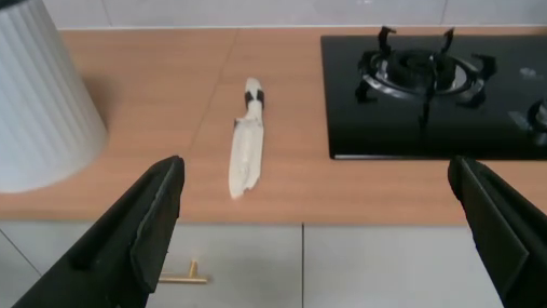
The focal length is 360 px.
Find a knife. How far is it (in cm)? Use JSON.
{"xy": [245, 150], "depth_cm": 48.4}
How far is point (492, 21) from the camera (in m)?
0.87
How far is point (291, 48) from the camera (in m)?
0.77
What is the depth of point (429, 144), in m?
0.52
